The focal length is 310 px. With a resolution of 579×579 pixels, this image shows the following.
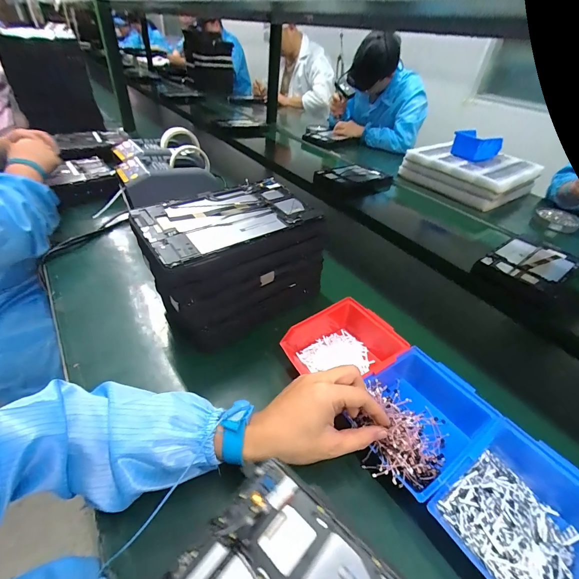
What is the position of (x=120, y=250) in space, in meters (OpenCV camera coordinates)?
(-0.345, -0.079, 0.630)

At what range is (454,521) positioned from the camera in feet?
1.00

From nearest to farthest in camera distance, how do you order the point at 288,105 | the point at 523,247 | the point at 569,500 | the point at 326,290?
the point at 569,500
the point at 326,290
the point at 523,247
the point at 288,105

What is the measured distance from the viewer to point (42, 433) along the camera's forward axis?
10.38 inches

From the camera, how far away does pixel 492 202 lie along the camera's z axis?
91.0cm

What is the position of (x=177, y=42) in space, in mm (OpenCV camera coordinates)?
(-813, -1794, 2242)

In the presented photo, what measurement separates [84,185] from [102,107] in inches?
54.79

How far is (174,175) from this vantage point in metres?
0.64

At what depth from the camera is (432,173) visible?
3.268 ft

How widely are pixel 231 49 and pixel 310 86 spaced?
52.1cm

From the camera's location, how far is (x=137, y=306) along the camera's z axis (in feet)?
1.75

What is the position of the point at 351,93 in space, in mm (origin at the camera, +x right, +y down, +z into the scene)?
(256, -813, 1278)

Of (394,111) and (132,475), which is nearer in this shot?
(132,475)

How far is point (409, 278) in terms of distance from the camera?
36.68 inches

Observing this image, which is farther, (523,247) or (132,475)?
(523,247)

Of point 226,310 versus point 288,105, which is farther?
point 288,105

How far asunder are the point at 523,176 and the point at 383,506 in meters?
1.03

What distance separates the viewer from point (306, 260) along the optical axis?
0.49 meters

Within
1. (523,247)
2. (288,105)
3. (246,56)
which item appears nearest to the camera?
(523,247)

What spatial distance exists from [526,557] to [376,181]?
980 mm

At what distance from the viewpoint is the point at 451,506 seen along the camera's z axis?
1.047ft

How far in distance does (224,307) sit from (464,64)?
189.6cm

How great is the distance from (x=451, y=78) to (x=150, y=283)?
1.88 meters
